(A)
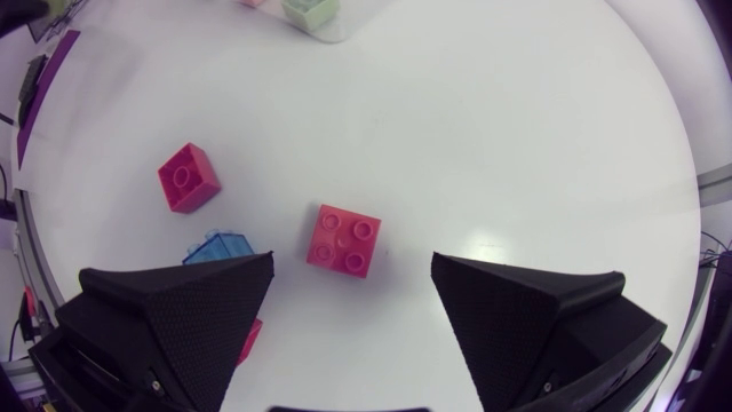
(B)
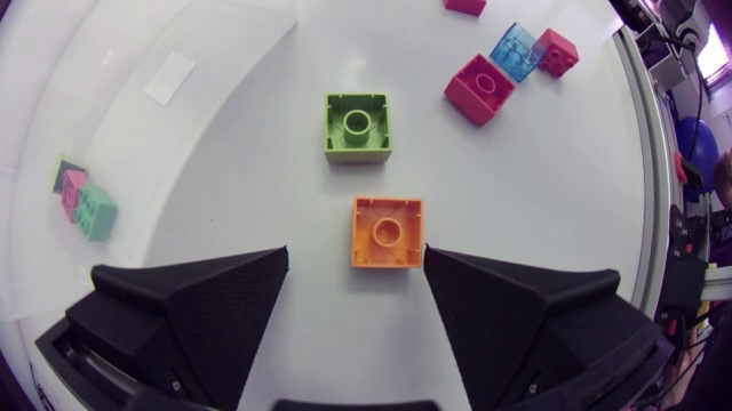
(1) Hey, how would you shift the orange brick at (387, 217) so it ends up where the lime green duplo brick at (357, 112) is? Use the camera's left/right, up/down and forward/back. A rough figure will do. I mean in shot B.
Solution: left by 1 centimeter / up by 5 centimeters / forward by 0 centimeters
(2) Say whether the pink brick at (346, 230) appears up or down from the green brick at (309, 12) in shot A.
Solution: down
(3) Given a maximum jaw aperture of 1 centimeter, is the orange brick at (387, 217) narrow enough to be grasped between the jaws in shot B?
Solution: no
